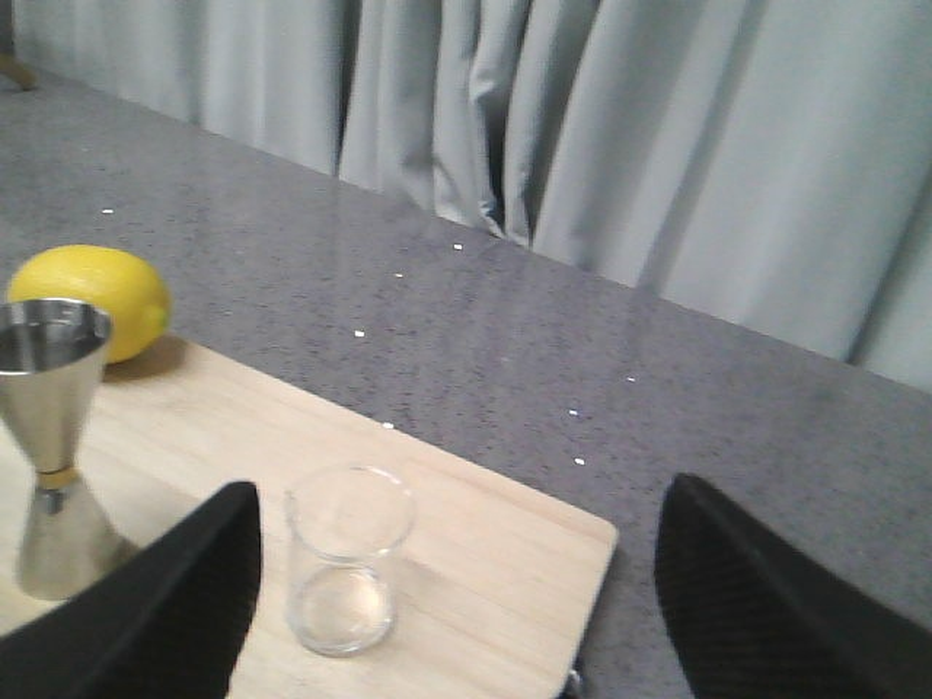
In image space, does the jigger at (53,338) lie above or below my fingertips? Above
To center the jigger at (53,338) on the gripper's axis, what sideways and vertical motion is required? Left by 14.8cm and down by 2.1cm
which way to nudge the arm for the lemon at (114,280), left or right Left
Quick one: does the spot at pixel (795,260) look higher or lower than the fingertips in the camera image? Higher
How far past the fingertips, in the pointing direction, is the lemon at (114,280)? 26.9cm
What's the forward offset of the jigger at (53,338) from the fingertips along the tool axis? 14.4cm
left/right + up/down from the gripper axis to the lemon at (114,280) Left by 18.5cm and down by 3.6cm
